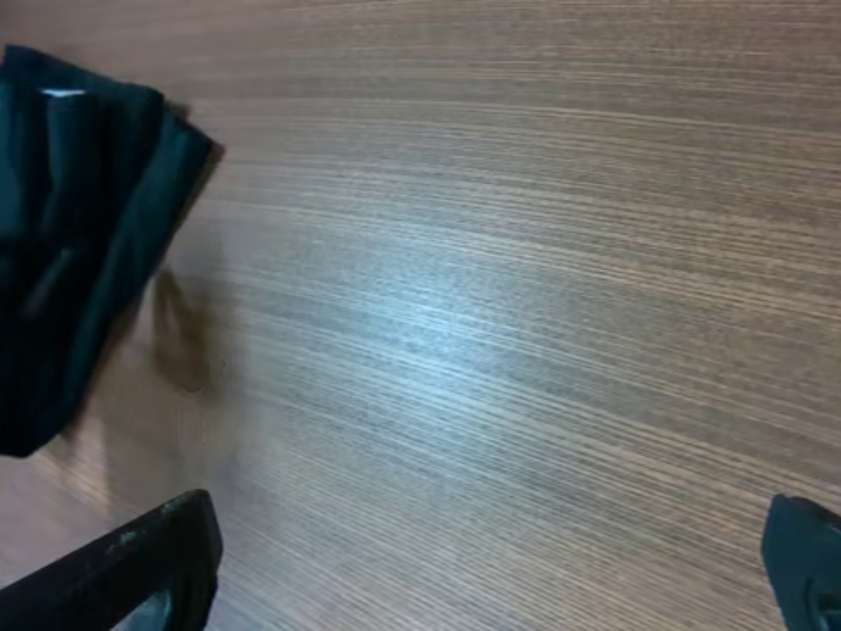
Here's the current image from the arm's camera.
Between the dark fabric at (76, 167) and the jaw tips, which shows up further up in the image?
In the image, the dark fabric at (76, 167) appears further up.
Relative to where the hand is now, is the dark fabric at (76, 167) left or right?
Going by the photo, left.
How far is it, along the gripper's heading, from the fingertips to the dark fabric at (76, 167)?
It's 12.4 inches.
